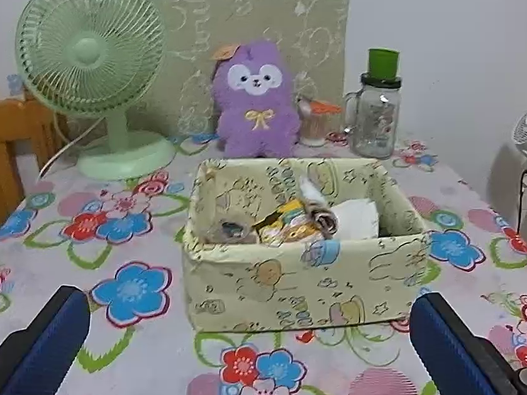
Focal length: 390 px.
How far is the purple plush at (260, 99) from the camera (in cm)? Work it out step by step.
Actual size ≈ 12.7 cm
Edges: (219, 104), (293, 96)
Apparent size = sqrt((293 - 219)^2 + (104 - 96)^2) = 74 px
Depth = focal length * actual size / apparent size = 390 * 12.7 / 74 = 66.9 cm
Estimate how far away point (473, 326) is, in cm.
30.6
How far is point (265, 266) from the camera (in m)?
0.274
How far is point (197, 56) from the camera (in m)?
0.696
